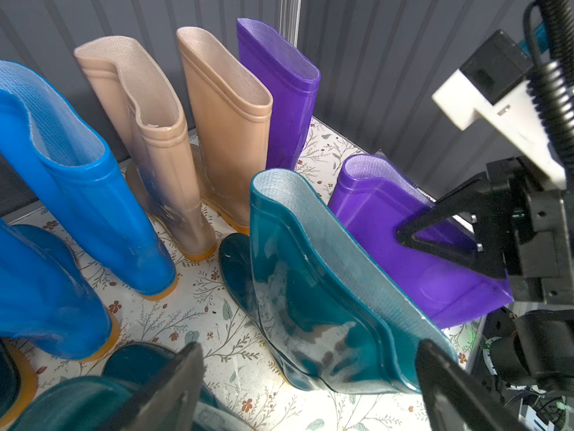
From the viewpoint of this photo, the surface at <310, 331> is 19 cm away.
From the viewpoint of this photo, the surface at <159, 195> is 31 cm away.
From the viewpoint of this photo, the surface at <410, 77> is 51 cm away.
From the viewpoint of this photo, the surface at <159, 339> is 36 cm away.
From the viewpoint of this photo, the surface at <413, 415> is 33 cm away.
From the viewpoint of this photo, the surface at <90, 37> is 41 cm away.
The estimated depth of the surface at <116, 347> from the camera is 35 cm.
